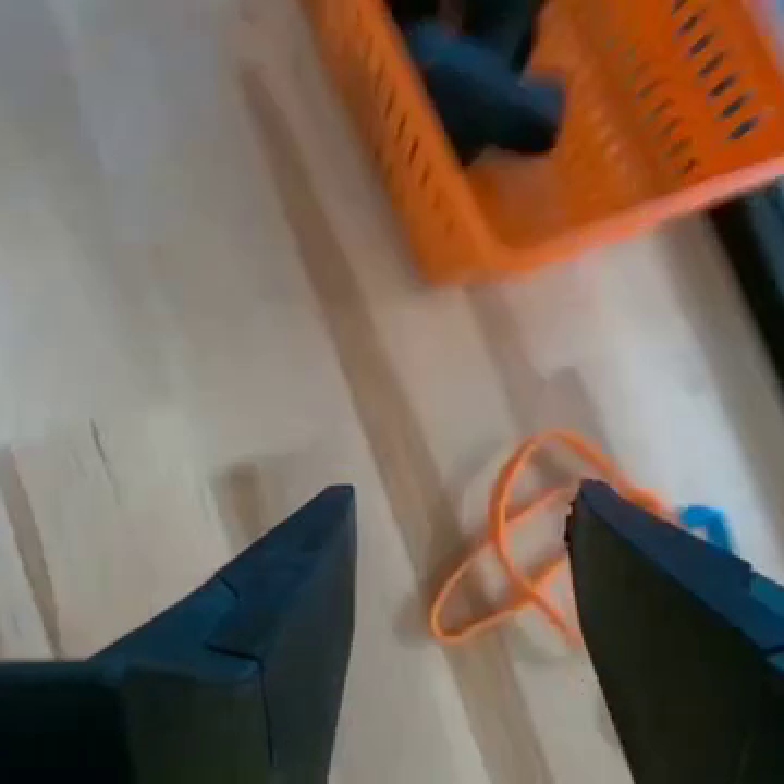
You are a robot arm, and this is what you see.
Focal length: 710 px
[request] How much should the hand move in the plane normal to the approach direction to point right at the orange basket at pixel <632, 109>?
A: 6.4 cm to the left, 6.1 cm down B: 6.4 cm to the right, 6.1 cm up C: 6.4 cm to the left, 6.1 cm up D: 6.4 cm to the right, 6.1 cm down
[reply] B
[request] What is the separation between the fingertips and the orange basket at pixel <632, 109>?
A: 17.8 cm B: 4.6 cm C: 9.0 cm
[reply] A
